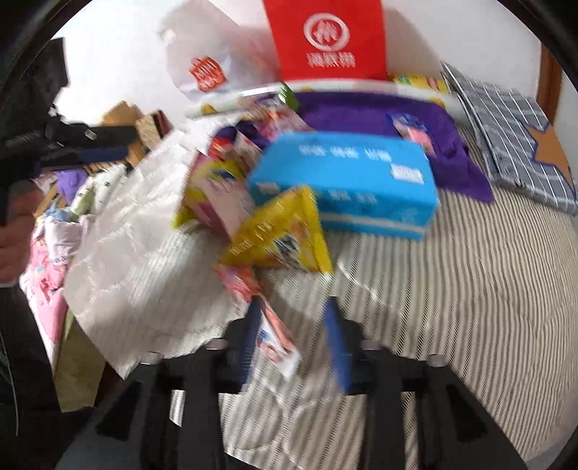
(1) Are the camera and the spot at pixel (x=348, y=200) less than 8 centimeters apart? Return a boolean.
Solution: False
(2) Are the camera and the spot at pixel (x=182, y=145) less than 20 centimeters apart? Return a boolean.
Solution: False
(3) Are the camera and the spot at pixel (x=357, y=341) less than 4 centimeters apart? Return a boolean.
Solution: False
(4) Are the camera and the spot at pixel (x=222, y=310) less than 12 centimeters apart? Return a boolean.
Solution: False
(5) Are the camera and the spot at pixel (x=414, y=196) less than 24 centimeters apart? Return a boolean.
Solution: True
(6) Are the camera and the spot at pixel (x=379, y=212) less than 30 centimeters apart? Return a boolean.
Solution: True
